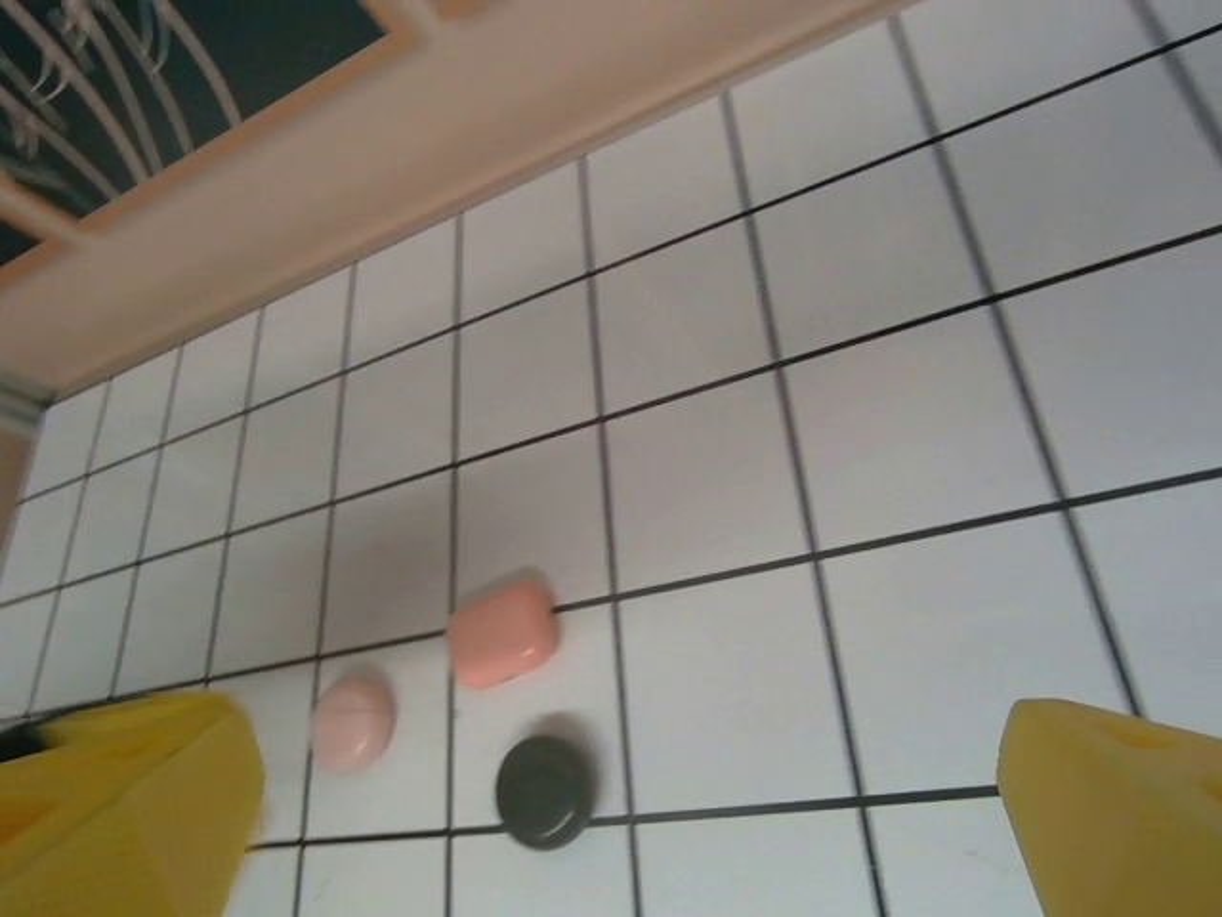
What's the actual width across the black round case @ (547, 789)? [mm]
47 mm
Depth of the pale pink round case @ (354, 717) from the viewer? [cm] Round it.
41 cm
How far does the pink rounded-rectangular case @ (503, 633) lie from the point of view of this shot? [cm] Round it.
37 cm
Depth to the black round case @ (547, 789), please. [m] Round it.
0.34 m
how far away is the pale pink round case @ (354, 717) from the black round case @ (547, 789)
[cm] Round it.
13 cm
